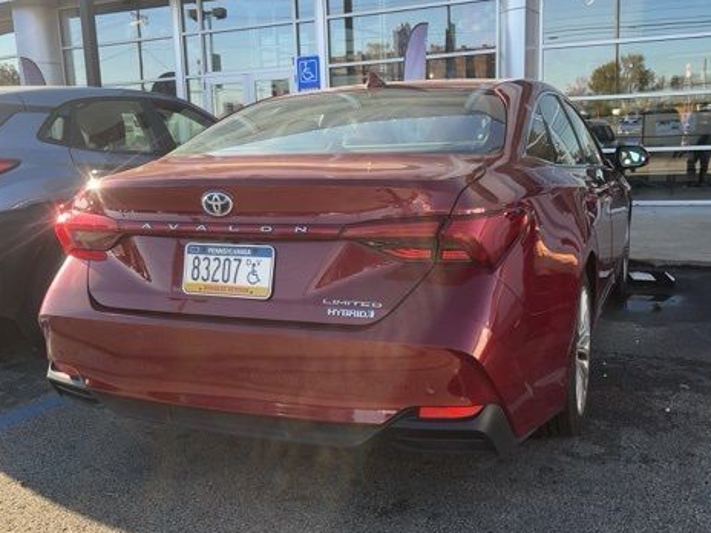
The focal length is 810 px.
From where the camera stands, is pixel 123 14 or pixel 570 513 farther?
pixel 123 14

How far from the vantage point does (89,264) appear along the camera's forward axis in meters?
2.93

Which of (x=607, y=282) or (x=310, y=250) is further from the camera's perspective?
(x=607, y=282)

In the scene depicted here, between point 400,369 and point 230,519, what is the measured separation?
97 centimetres

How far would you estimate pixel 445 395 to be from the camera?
2.47 metres

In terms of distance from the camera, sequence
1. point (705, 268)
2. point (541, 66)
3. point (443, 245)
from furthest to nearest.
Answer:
point (541, 66)
point (705, 268)
point (443, 245)

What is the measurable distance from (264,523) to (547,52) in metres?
10.3

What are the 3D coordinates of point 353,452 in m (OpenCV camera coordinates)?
(-0.01, 0.78, 3.38)

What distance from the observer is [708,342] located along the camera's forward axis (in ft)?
16.5

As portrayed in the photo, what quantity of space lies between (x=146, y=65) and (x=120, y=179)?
521 inches

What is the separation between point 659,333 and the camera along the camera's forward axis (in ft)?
17.2

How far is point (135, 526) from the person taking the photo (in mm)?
2868

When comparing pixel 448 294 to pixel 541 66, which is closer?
pixel 448 294

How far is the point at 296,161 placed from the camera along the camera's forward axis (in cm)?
287

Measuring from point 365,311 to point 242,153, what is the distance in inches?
41.1

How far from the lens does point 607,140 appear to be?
8.95 m

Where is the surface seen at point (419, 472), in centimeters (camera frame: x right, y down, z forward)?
(25, 83, 324)

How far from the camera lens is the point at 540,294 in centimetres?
277

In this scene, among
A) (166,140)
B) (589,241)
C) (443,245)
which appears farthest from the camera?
(166,140)

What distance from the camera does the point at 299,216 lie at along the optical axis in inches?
101

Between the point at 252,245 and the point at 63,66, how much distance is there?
14.9 m

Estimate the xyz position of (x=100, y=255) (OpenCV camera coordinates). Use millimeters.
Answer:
(-925, -42, 2904)

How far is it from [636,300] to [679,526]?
353cm
